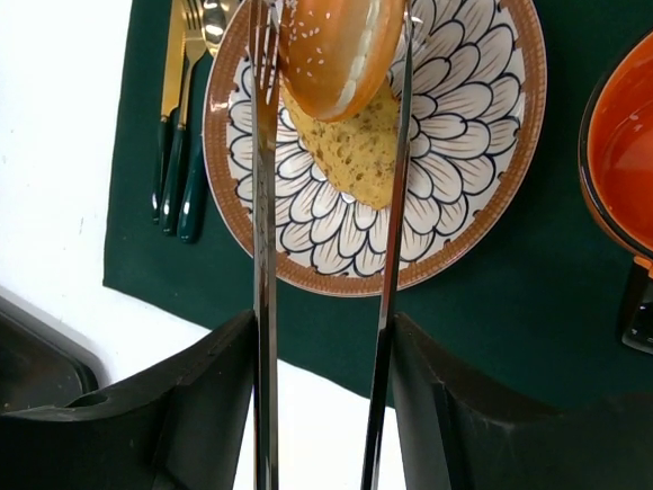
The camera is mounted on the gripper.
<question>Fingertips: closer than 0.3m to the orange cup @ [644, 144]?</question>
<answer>yes</answer>
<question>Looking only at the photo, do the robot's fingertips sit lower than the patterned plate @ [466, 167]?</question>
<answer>Yes.</answer>
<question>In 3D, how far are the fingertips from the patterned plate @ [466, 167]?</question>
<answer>13.4cm away.</answer>
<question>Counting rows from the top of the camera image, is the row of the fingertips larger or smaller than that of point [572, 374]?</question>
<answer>The row number is smaller for the fingertips.</answer>
